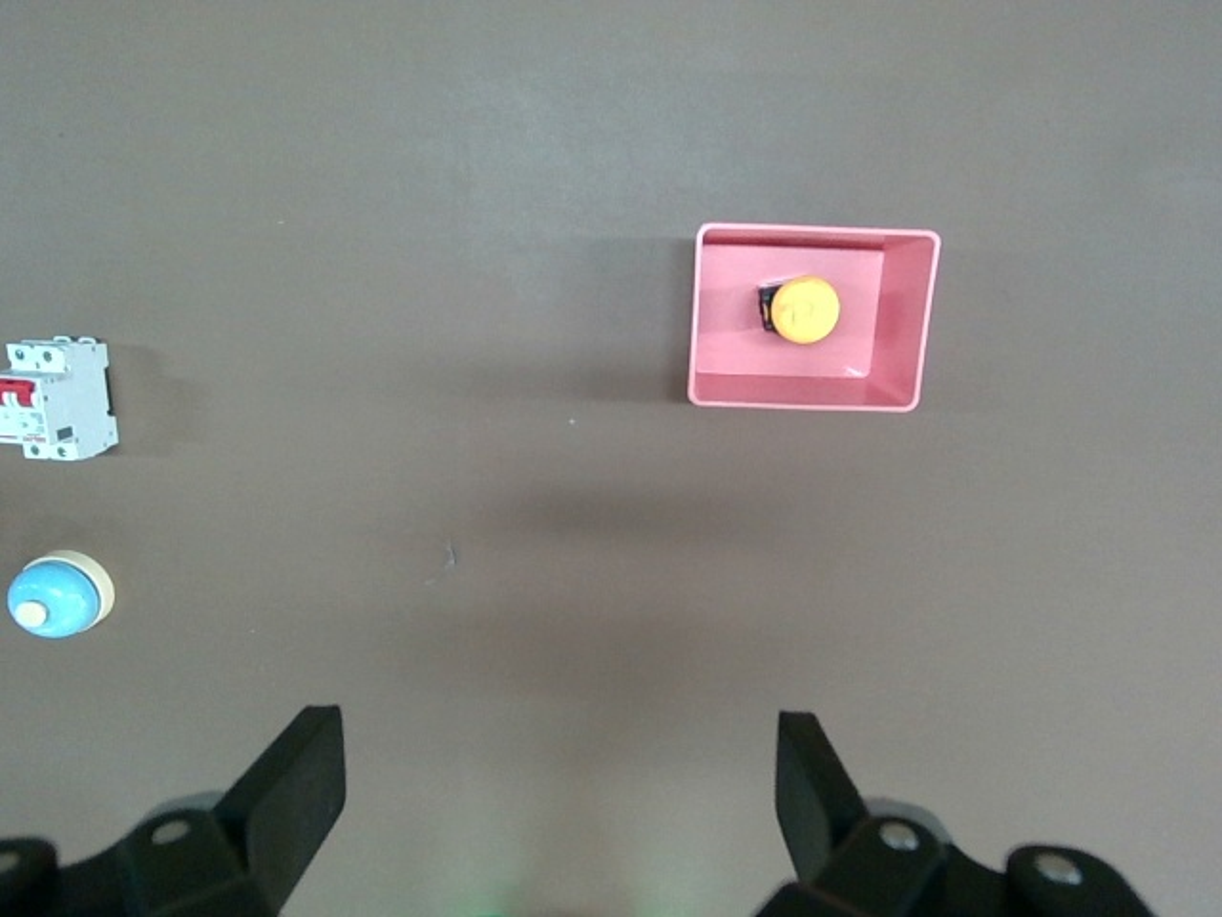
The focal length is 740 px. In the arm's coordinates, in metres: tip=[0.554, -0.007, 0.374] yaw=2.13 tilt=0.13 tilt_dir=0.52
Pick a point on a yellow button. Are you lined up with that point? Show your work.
Yellow button: pixel (804, 304)
Where the gripper would land: (597, 415)
Offset right in the image ~ 0.123 m
Offset up in the image ~ 0.080 m
Image right, in the arm's axes = (cos(yaw), sin(yaw)) = (cos(2.13), sin(2.13)) = (-0.531, 0.848)
Image up, in the arm's axes = (-sin(yaw), cos(yaw)) = (-0.848, -0.531)
Move = offset right * image right + offset up * image up = 0.123 * (-0.531, 0.848) + 0.080 * (-0.848, -0.531) = (-0.133, 0.062) m
Goal = tip + move = (0.554, -0.007) + (-0.133, 0.062) = (0.421, 0.055) m
Distance to move = sqrt((-0.133)**2 + 0.062**2) = 0.147 m
Lined up (within 0.02 m)? 0.147 >= 0.02, so no
